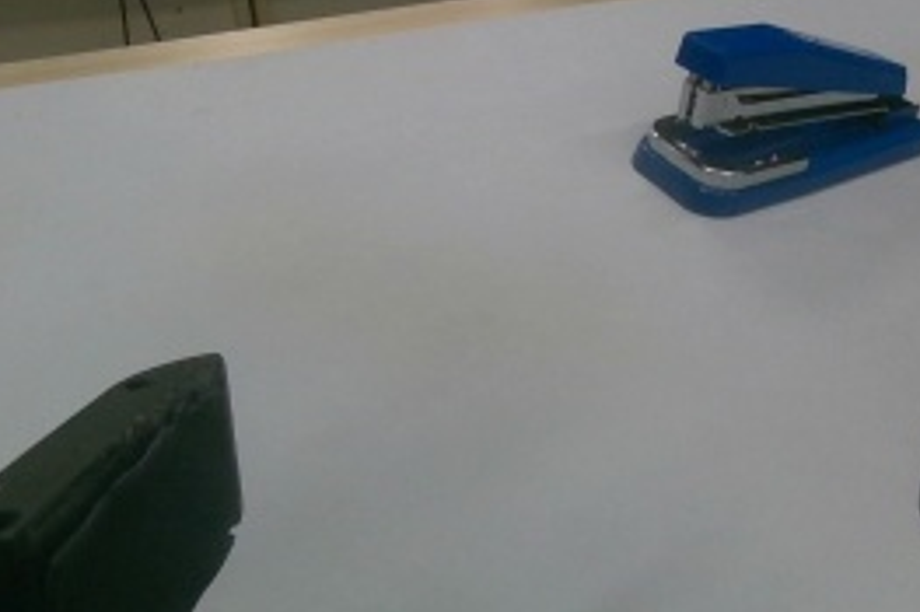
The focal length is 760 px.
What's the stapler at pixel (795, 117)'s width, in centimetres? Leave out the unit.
6.6
